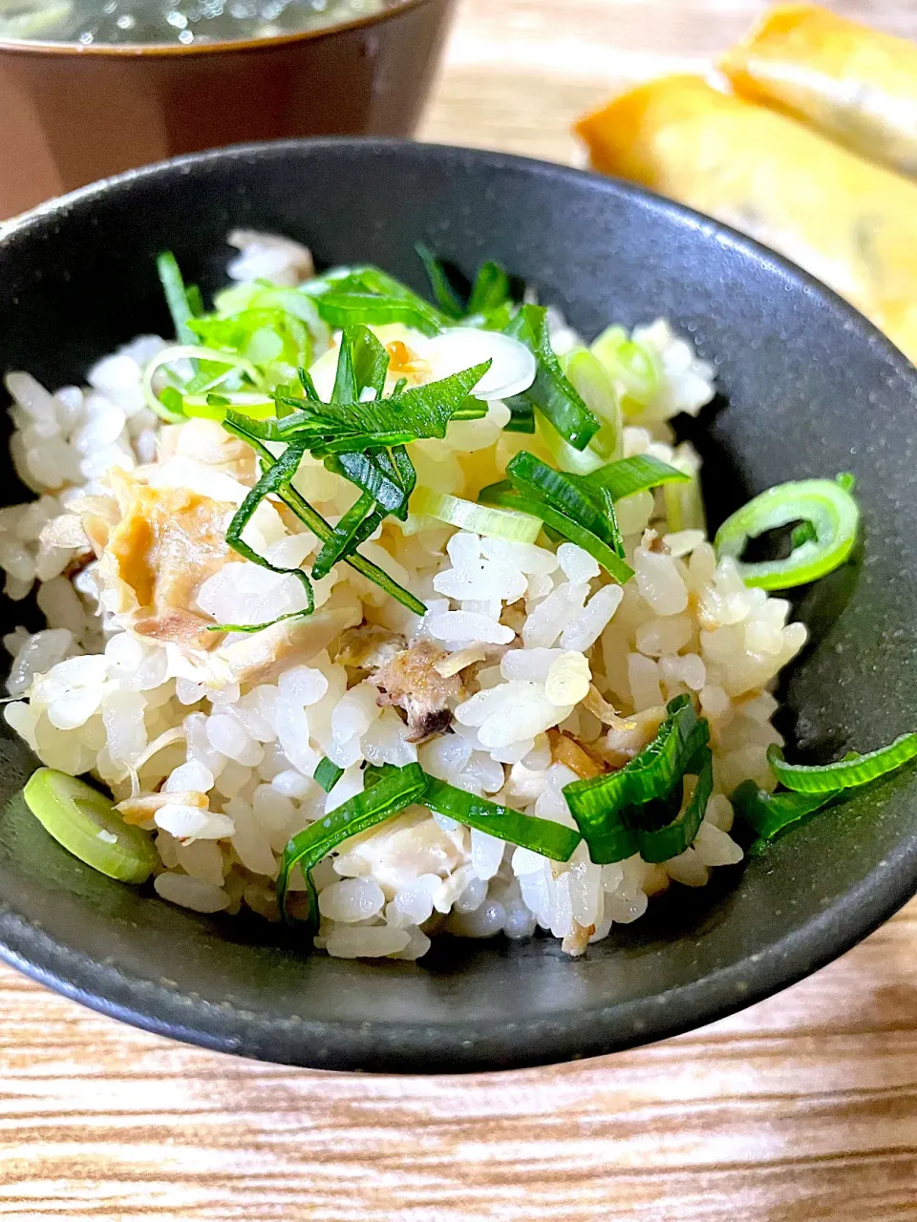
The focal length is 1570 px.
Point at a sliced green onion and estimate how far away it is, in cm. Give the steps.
Position in the image: (638, 786)
Endpoints: (588, 845), (698, 718)
Apparent size = sqrt((698 - 588)^2 + (845 - 718)^2) = 168 px
Physical size ≈ 2.0 cm
Distance = focal length * physical size / apparent size = 1570 * 2.0 / 168 = 18.7 cm
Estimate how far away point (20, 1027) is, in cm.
20.3
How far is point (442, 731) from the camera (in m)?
0.19
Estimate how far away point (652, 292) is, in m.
0.24
